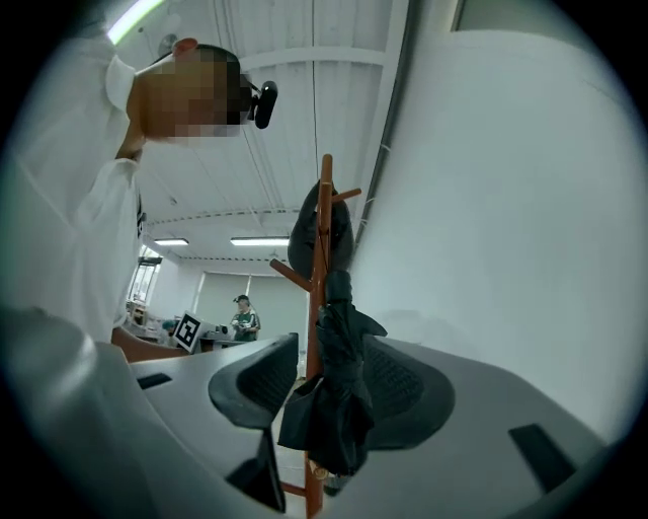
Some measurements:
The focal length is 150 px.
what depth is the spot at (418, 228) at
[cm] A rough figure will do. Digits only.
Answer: 83
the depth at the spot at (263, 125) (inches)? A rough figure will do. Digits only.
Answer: 10
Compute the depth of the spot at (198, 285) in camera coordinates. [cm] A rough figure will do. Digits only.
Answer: 401
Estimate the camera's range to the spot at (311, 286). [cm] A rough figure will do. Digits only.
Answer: 25
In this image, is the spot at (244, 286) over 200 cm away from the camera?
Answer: Yes
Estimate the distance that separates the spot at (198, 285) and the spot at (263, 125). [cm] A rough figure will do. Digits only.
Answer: 552
